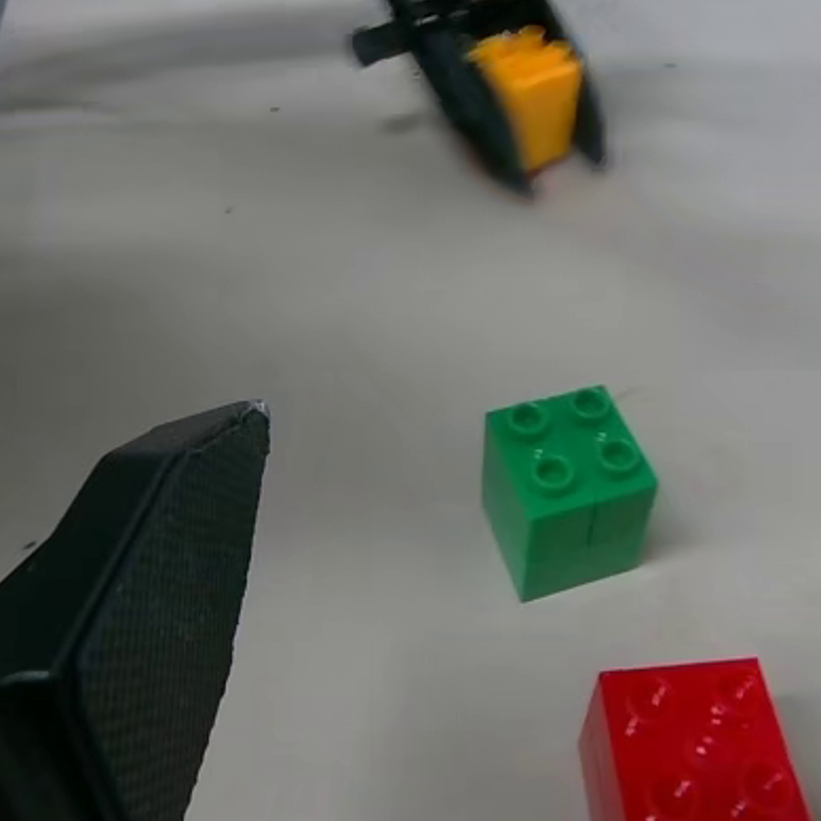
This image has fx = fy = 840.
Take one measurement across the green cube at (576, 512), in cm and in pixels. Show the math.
Real span ≈ 4.5 cm
Opposite edges: (541, 401), (597, 580)
Apparent span = √((597 - 541)² + (580 - 401)²) = 188 px
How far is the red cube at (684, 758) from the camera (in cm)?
15.3
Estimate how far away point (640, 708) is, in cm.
14.6
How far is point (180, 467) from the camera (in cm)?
7.5
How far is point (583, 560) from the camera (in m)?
0.19
